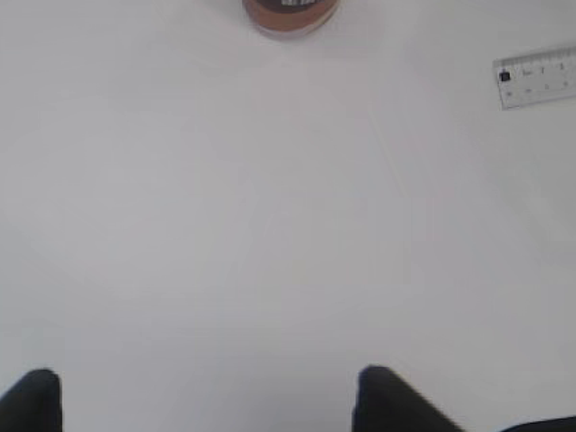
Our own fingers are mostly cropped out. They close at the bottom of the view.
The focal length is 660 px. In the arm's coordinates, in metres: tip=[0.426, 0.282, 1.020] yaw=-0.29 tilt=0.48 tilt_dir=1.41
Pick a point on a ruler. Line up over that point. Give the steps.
Ruler: at (556, 73)
Going straight down, the gripper lands at: (231, 344)
Offset right in the image ≈ 0.181 m
Offset up in the image ≈ 0.154 m
Image right, in the arm's axes = (cos(yaw), sin(yaw)) = (cos(-0.29), sin(-0.29)) = (0.958, -0.286)
Image up, in the arm's axes = (-sin(yaw), cos(yaw)) = (0.286, 0.958)
Move = offset right × image right + offset up × image up = 0.181 × (0.958, -0.286) + 0.154 × (0.286, 0.958) = (0.217, 0.096) m
Target = tip + move = (0.426, 0.282) + (0.217, 0.096) = (0.643, 0.378) m
Length of the move = √(0.217² + 0.096²) = 0.237 m
Lined up already (within 0.02 m)? 0.237 ≥ 0.02, so no
